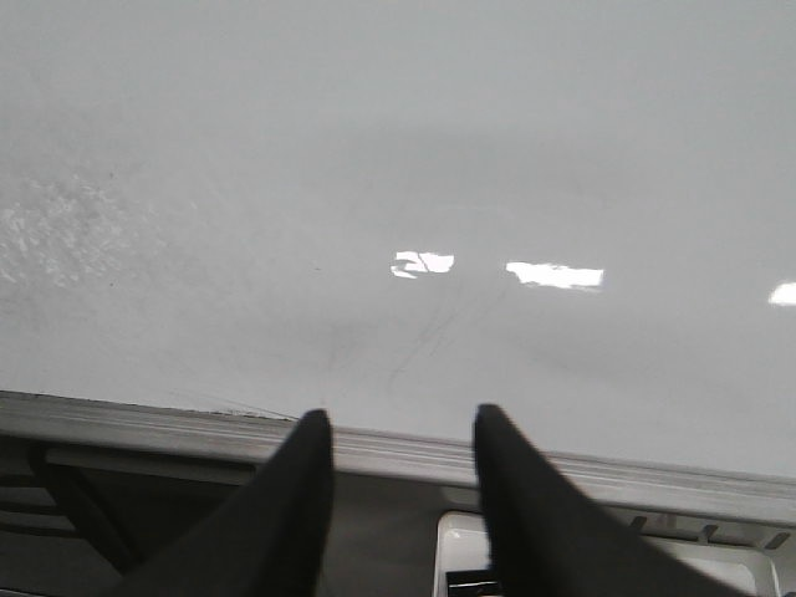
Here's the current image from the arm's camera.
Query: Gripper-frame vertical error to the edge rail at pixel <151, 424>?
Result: 3.3 in down
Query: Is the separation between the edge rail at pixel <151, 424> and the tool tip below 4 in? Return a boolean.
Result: false
